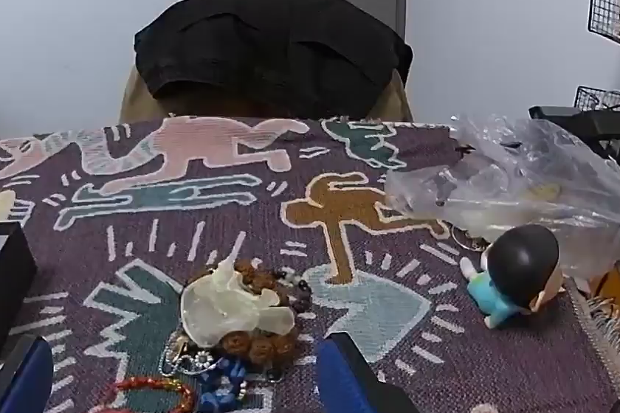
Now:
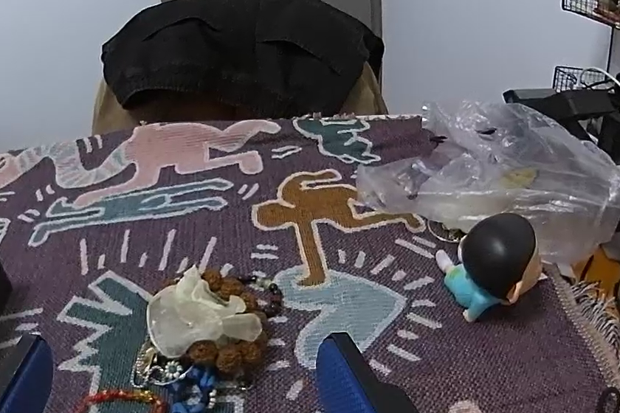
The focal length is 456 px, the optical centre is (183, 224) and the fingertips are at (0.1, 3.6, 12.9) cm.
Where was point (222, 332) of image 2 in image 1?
[256, 324]
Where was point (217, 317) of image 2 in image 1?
[254, 308]
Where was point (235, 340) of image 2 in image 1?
[267, 333]
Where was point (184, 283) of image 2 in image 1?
[219, 274]
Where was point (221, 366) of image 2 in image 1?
[254, 358]
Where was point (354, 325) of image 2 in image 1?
[381, 325]
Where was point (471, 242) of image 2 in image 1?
[497, 250]
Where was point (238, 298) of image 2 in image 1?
[270, 291]
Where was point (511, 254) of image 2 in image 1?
[536, 264]
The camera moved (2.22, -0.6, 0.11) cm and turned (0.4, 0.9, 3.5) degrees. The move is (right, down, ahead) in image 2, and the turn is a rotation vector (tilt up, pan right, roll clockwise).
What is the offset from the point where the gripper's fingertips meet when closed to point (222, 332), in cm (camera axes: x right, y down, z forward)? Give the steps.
Same point in image 1: (256, 324)
Lens distortion: small
Without the rotation = (256, 324) rotated by (-0.4, -0.9, -3.5) degrees = (255, 323)
Disparity in x = 255 − 222 = 33 px
Pixels from centre = 255 − 183 = 72 px
Depth = (focal length × move right − pixels from centre × move ahead) / disparity = (456 × 2.22 − 72 × 0.11) / 33 = (1012.32 − 7.92) / 33 = 1004.4 / 33 = 30.4 cm
Right of the camera ≈ 2.6 cm
Down from the camera ≈ 7.4 cm
Offset = (right, down, depth) − fingertips = (2.6, 7.4, 30.4) − (0.1, 3.6, 12.9) = (2.5, 3.8, 17.5) cm
Would the fingertips close on that exact spot? no
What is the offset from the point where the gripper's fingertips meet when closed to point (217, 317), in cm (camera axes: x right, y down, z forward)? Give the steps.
Same point in image 1: (254, 308)
Lens distortion: small
Without the rotation = (254, 308) rotated by (-0.4, -0.9, -3.5) degrees = (252, 307)
Disparity in x = 252 − 217 = 35 px
Pixels from centre = 252 − 183 = 69 px
Depth = (focal length × move right − pixels from centre × move ahead) / disparity = (456 × 2.22 − 69 × 0.11) / 35 = (1012.32 − 7.59) / 35 = 1004.73 / 35 = 28.7 cm
Right of the camera ≈ 2.2 cm
Down from the camera ≈ 6.0 cm
Offset = (right, down, depth) − fingertips = (2.2, 6.0, 28.7) − (0.1, 3.6, 12.9) = (2.1, 2.4, 15.8) cm
Would the fingertips close on that exact spot? no
